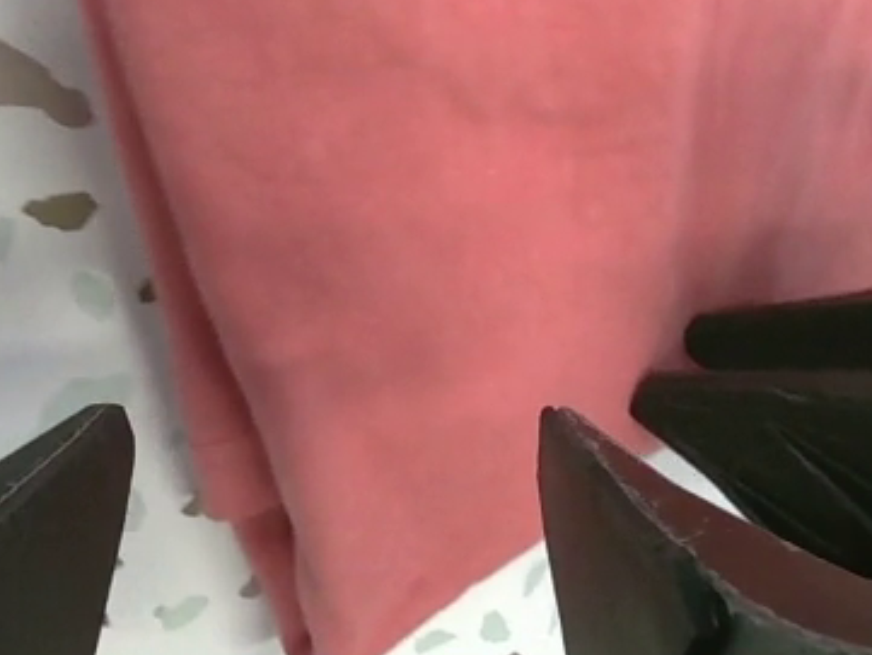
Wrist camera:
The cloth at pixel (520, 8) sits 100 millimetres from the gripper's fingertips.
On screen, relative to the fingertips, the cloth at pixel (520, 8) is higher.
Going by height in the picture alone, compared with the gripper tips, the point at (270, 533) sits lower.
